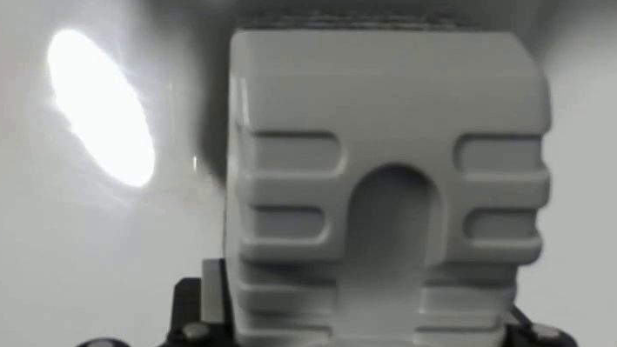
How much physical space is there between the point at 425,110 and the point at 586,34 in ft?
0.264

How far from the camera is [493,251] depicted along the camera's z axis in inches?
4.71

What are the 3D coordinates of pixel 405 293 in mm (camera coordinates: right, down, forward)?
(19, 24, 123)

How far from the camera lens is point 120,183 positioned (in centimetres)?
19.0

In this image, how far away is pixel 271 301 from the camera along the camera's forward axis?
11.8cm

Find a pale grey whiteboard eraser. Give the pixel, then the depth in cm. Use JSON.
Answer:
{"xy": [391, 110], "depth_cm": 11.1}

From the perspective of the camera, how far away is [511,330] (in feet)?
0.451

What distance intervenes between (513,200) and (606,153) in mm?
96

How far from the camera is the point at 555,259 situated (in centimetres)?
22.8

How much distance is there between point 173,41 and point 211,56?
0.011 m

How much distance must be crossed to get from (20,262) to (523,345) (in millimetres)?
172

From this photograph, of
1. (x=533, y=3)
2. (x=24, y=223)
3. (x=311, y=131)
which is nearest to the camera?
(x=311, y=131)

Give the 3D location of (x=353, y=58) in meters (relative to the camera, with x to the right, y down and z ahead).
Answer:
(0.008, -0.021, 0.115)

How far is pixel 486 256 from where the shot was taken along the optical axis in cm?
12.0

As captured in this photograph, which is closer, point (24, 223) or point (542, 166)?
point (542, 166)

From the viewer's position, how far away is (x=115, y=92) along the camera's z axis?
0.168 metres

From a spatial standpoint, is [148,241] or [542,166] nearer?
[542,166]

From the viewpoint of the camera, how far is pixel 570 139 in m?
0.193
